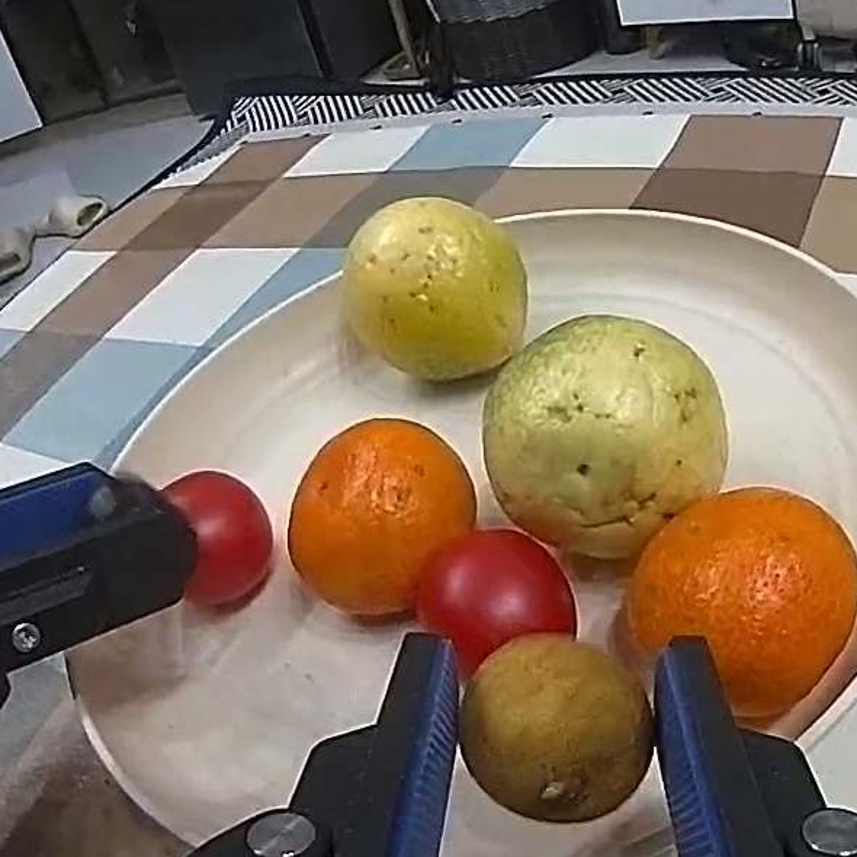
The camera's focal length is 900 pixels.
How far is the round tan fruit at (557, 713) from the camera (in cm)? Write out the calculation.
Real size ≈ 2.5 cm
Edge pixels: (557, 636), (557, 821)
Apparent size = 821 - 636 = 185 px
Distance = focal length · real size / apparent size = 900 · 2.5 / 185 = 12.2 cm
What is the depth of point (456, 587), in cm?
16.0
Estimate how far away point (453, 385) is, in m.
0.245
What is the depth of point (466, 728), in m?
0.116
